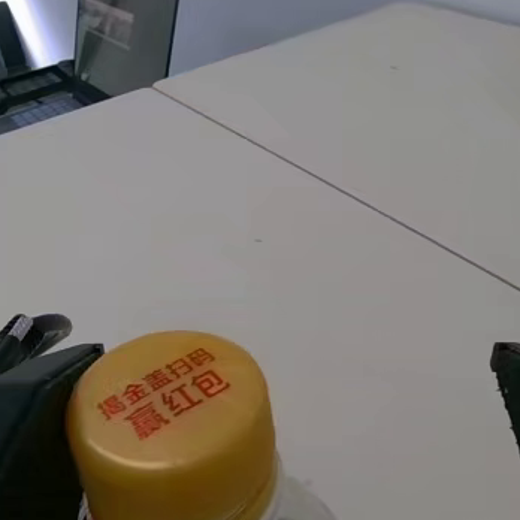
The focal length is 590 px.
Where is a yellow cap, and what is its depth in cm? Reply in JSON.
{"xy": [172, 440], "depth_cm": 7.4}
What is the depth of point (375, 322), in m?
0.333
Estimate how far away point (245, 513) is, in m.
0.083
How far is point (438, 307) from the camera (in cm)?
33.6
